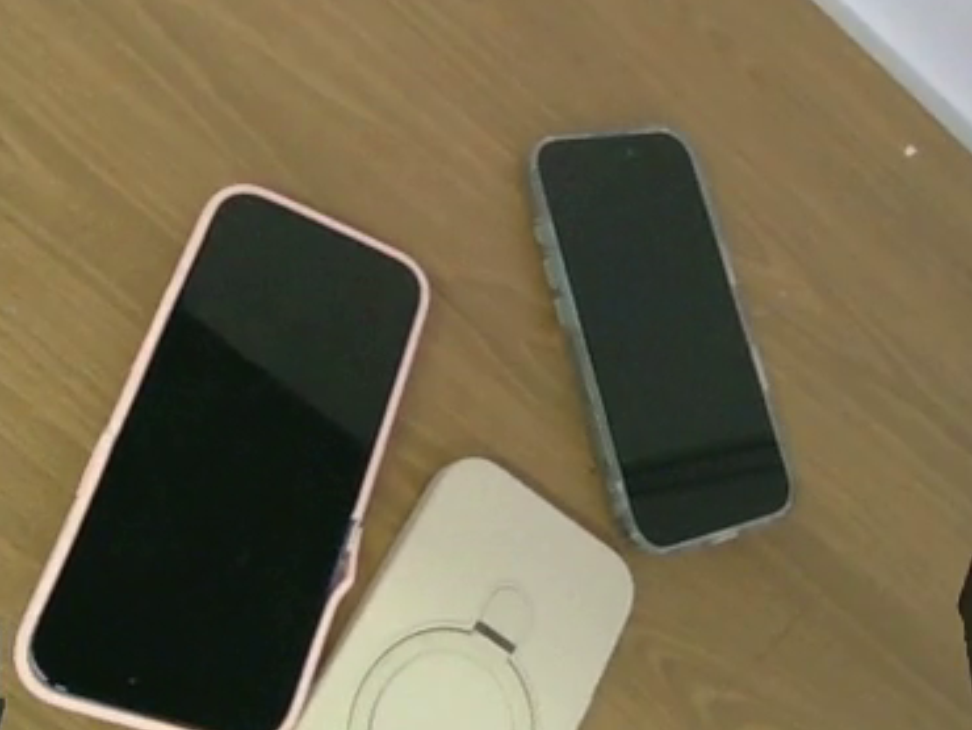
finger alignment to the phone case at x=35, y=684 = left 10.7 cm; down 13.0 cm
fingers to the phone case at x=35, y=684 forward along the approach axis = 10.6 cm
